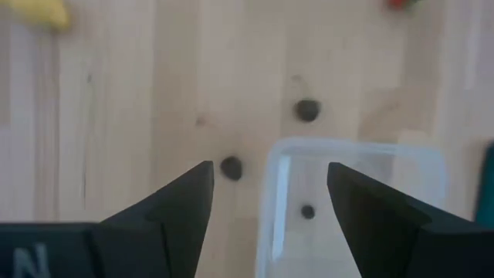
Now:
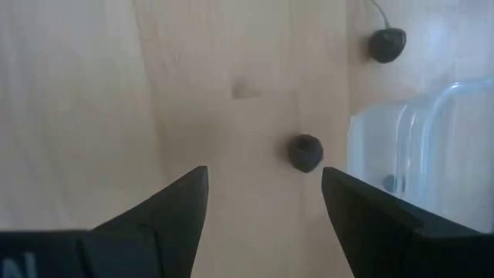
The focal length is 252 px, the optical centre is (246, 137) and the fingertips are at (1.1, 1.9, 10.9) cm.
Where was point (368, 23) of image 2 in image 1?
[298, 95]
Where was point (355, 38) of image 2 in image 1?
[288, 104]
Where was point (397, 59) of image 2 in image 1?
[315, 120]
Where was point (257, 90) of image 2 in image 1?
[211, 124]
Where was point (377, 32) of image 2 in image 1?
[301, 100]
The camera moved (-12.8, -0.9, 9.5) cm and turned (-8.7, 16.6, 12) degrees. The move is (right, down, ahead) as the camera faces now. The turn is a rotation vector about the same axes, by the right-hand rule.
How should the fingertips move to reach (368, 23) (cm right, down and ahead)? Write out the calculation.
In image 1: (298, 95)
Lens distortion: small
With the camera's turn undone = (298, 95) rotated by (8.7, -16.6, -12) degrees = (211, 53)
Parallax in x = 211 - 368 = -157 px
Pixels from centre = 211 - 246 = -35 px
Depth = (focal length * move right - pixels from centre * move ahead) / parallax = (252 * (-12.8) - (-35) * 9.5) / (-157) = (-3225.6 - (-332.5)) / (-157) = -2893.1 / (-157) = 18.4 cm
Right of the camera ≈ 9.1 cm
Down from the camera ≈ -8.5 cm
From the fingertips = (right, down, depth) - fingertips = (9.1, -8.5, 18.4) - (1.1, 1.9, 10.9) = (8.0, -10.4, 7.5) cm
Between the fingers? no
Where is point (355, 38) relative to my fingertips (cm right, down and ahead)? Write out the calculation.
In image 1: (288, 104)
Lens distortion: small
With the camera's turn undone = (288, 104) rotated by (8.7, -16.6, -12) degrees = (203, 64)
Parallax in x = 203 - 355 = -152 px
Pixels from centre = 203 - 246 = -43 px
Depth = (focal length * move right - pixels from centre * move ahead) / parallax = (252 * (-12.8) - (-43) * 9.5) / (-152) = (-3225.6 - (-408.5)) / (-152) = -2817.1 / (-152) = 18.5 cm
Right of the camera = (x - centre x) * depth / focal length = (355 - 246) * 18.5 / 252 = 8.0 cm
Down from the camera = (y - centre y) * depth / focal length = (38 - 137) * 18.5 / 252 = -7.3 cm
From the fingertips = (right, down, depth) - fingertips = (8.0, -7.3, 18.5) - (1.1, 1.9, 10.9) = (6.9, -9.2, 7.6) cm
Between the fingers? no
